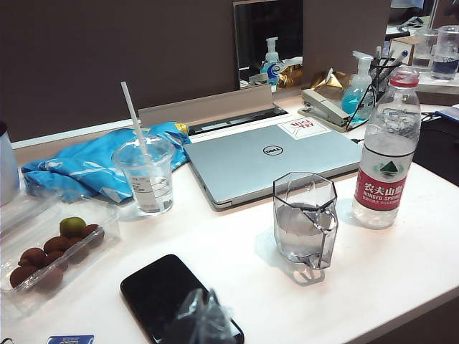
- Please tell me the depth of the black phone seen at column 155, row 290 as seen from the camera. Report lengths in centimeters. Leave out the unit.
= 40.0
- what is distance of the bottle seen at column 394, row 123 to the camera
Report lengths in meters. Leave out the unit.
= 0.403
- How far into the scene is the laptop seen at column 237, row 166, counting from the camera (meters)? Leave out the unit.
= 0.613
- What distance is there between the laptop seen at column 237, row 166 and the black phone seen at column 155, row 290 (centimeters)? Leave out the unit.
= 28.3
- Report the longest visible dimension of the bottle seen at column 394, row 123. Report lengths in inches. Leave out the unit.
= 8.9
